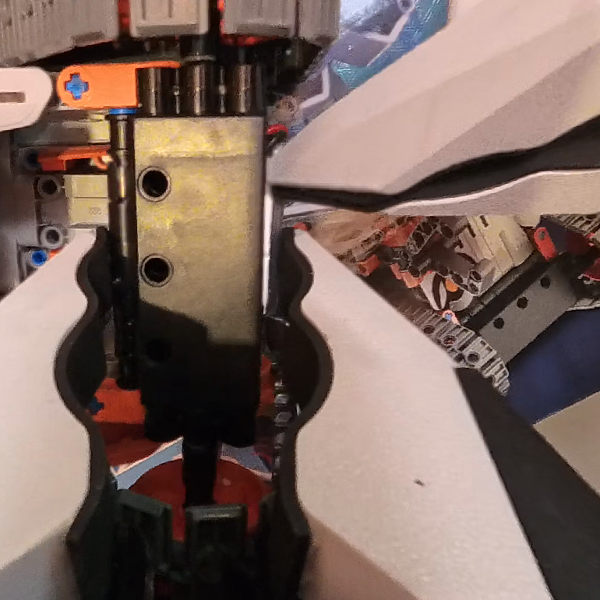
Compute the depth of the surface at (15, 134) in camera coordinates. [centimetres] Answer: Approximately 14.3 centimetres
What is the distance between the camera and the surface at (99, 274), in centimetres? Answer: Approximately 11.5 centimetres
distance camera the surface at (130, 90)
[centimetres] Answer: Approximately 11.1 centimetres
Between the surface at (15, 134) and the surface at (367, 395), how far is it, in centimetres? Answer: Approximately 10.9 centimetres
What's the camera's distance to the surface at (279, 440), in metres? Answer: Approximately 0.140 metres
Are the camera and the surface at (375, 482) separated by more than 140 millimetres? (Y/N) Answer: N
